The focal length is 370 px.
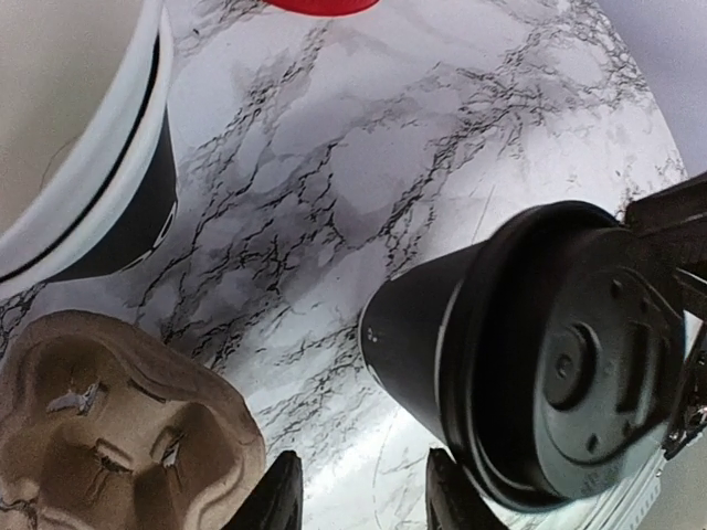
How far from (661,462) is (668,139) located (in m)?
0.37

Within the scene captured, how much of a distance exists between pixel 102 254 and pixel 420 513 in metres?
0.21

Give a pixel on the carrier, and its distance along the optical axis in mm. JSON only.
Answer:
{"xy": [111, 431], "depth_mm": 136}

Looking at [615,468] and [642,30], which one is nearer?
[615,468]

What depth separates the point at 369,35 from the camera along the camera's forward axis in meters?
0.19

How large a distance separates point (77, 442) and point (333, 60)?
238 mm

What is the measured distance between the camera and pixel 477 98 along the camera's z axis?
21.6 cm

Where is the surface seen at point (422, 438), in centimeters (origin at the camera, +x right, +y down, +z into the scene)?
(3.4, 9.1, 18.9)

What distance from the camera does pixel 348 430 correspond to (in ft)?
0.58

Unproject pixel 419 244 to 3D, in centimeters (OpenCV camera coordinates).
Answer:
(3.1, -1.5, 19.5)

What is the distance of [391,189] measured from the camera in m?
0.19

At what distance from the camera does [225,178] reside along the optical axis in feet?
0.54

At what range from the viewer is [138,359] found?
0.11 m

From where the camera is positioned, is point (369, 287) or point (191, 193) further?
point (369, 287)

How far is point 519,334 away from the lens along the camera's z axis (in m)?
0.07

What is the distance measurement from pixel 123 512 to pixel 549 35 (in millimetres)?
435

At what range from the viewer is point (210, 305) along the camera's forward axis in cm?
15.9
